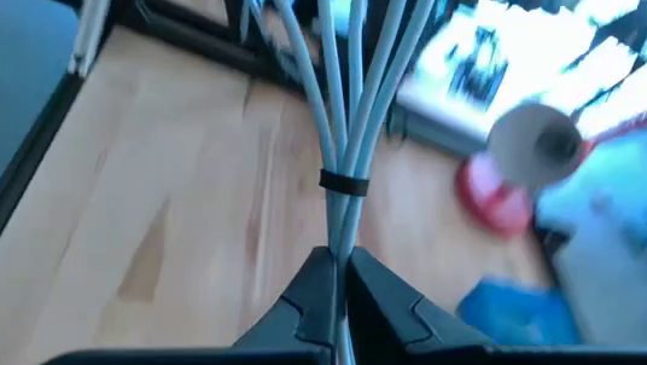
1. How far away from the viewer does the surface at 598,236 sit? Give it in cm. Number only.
257.9
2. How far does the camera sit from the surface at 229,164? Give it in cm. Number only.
47.3
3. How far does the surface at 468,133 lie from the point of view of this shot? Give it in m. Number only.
0.754
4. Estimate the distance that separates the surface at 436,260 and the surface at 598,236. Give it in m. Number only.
2.599
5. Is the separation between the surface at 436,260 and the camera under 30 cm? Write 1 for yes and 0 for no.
0
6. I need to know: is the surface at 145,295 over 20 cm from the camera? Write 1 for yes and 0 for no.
1
